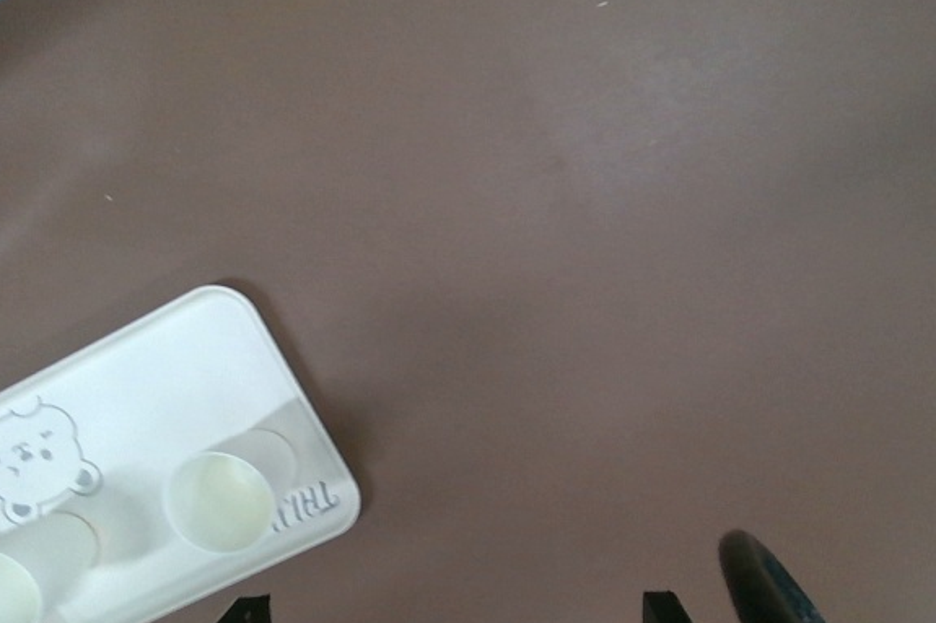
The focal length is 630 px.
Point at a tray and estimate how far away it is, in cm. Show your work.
Position in the image: (153, 389)
Opposite edges: (80, 352), (209, 593)
Apparent size = √((209 - 80)² + (593 - 352)²) = 273 px
Actual size ≈ 22.3 cm
Depth = focal length · actual size / apparent size = 630 · 22.3 / 273 = 51.5 cm
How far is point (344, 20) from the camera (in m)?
0.436
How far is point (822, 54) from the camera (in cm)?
43.6
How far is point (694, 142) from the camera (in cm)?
45.1
